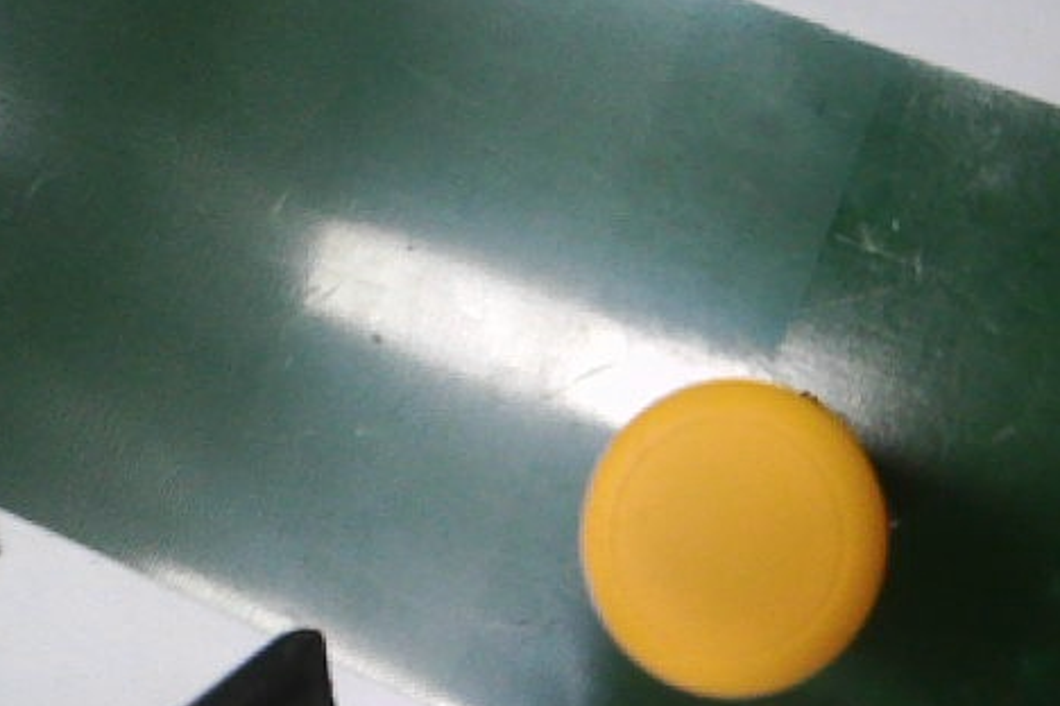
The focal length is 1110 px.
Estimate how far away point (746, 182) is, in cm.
21.2
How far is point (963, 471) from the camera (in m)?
0.203
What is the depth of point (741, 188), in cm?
21.2
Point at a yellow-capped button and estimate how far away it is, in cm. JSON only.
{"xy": [734, 517], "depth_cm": 14.1}
